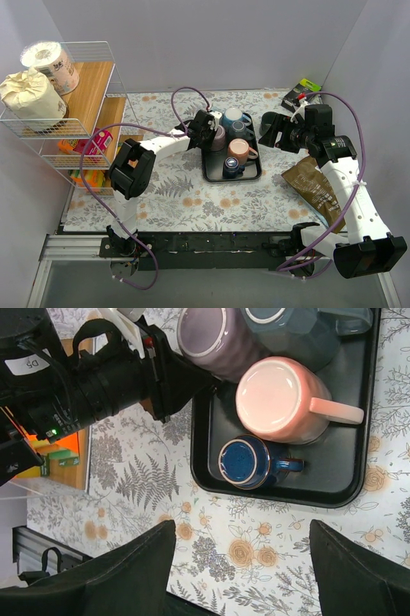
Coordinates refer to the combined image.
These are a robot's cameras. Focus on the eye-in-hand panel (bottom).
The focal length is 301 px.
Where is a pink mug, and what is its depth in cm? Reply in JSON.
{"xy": [278, 401], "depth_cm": 29.3}
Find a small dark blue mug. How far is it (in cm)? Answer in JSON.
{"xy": [244, 460], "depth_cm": 33.0}
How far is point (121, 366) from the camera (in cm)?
28.8
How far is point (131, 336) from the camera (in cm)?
26.7
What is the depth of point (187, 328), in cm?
34.7
